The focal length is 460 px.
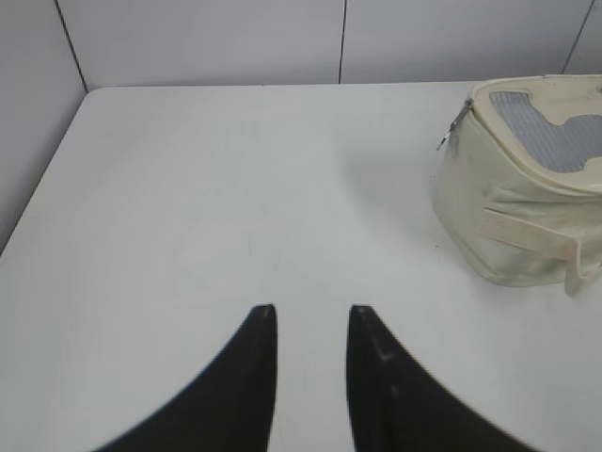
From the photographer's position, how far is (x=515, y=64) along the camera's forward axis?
0.757 m

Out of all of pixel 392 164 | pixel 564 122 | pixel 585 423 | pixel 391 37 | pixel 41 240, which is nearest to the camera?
pixel 585 423

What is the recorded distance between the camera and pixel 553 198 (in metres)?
0.360

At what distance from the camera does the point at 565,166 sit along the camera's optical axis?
1.188ft

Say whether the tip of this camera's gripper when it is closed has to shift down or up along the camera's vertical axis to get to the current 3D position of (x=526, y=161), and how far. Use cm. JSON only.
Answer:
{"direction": "up", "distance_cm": 7.3}

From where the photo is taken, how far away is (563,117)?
1.339 feet

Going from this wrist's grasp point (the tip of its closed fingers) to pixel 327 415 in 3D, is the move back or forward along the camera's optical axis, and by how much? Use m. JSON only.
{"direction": "forward", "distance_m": 0.234}

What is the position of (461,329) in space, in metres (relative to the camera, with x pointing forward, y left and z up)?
(0.410, -0.141, -0.104)

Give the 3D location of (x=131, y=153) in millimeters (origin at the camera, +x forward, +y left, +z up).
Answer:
(579, 212, 72)

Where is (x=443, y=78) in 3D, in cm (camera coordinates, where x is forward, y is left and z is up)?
(76.0, -23.3, 21.6)

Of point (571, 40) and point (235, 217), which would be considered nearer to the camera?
point (235, 217)

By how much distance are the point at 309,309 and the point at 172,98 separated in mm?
406

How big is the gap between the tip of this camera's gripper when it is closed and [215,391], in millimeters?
45

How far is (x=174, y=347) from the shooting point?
39.2 centimetres

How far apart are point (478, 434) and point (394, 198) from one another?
1.549 ft

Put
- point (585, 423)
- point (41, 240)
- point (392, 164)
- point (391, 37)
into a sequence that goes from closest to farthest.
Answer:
point (585, 423) → point (41, 240) → point (392, 164) → point (391, 37)

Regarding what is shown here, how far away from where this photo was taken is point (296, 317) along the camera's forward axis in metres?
0.414

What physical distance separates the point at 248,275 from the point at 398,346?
1.188ft

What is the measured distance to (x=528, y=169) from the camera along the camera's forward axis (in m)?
0.356

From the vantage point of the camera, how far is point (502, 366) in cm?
38.5

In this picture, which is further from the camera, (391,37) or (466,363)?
(391,37)

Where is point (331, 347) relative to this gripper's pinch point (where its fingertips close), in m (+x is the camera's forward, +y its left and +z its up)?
(0.274, -0.023, -0.081)

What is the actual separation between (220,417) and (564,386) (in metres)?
0.394

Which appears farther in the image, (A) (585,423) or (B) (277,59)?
(B) (277,59)

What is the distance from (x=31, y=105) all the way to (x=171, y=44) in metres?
0.210

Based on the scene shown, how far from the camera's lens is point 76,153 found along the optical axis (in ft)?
1.892

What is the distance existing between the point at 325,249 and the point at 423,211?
0.125 meters
